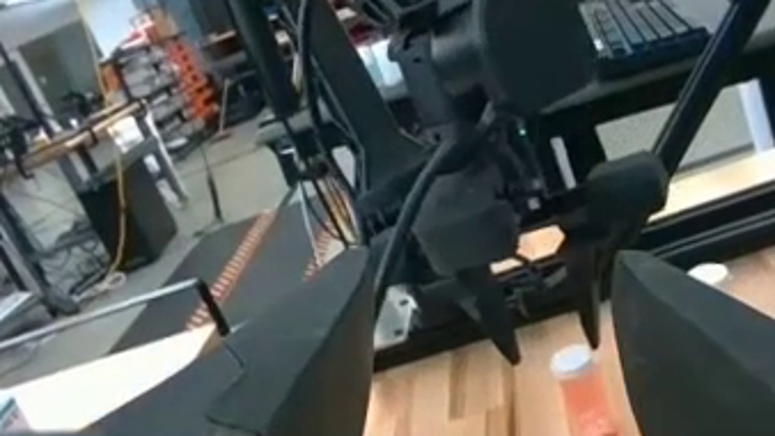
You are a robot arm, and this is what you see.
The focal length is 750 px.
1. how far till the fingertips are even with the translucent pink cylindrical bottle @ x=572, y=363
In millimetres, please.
about 284 mm
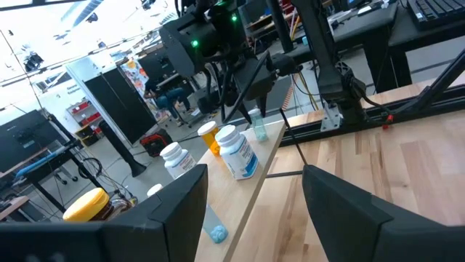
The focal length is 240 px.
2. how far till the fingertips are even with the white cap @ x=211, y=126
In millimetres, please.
about 384 mm
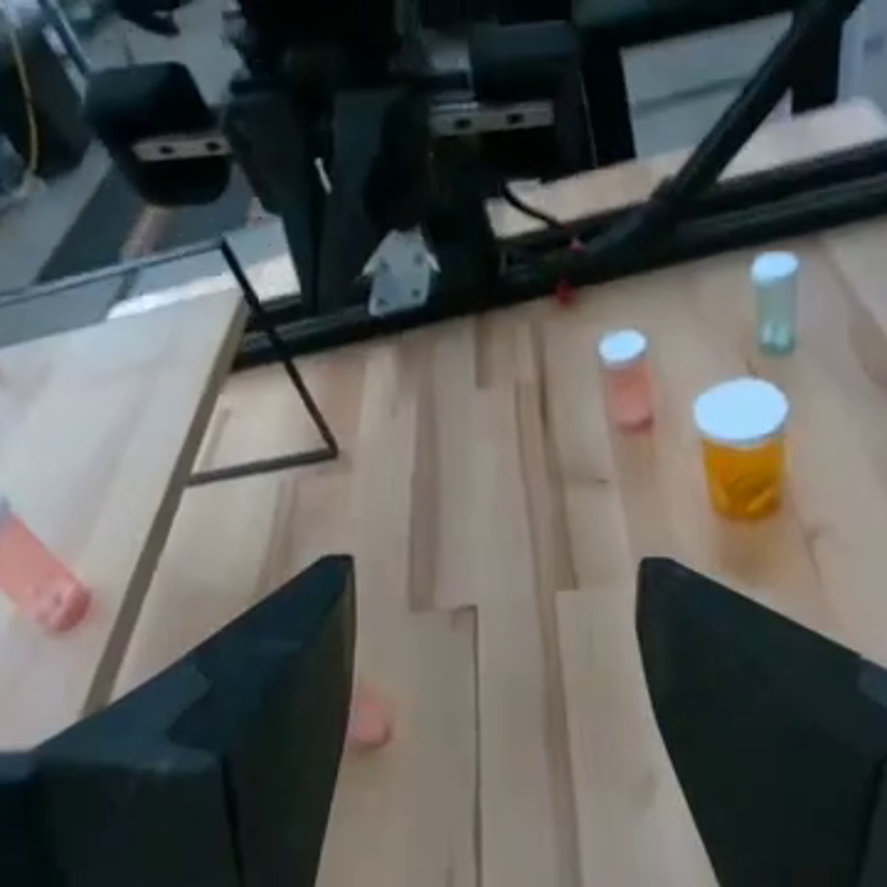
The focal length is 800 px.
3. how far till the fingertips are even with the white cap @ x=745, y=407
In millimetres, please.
about 287 mm
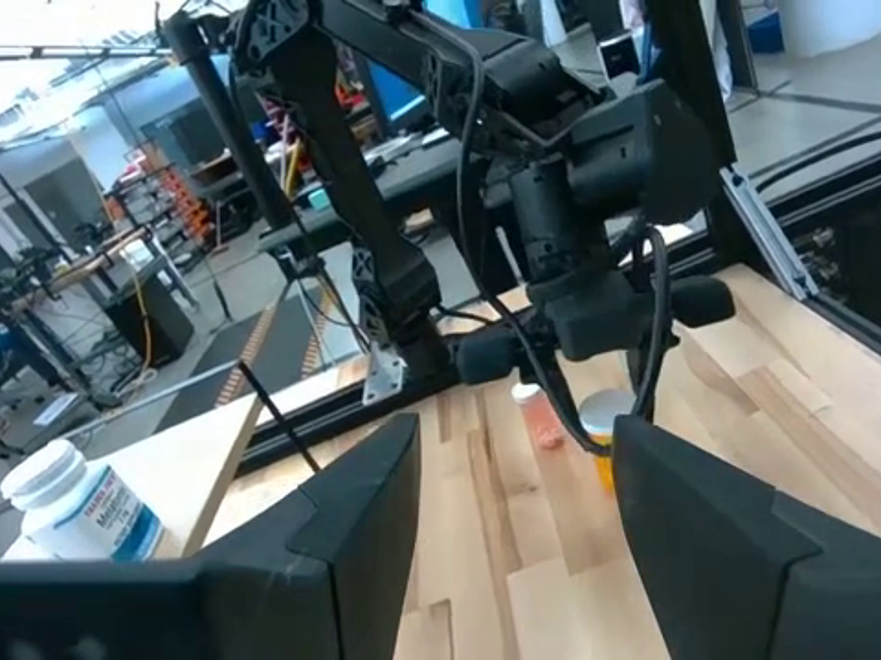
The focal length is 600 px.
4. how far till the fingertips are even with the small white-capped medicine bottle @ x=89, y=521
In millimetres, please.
about 176 mm
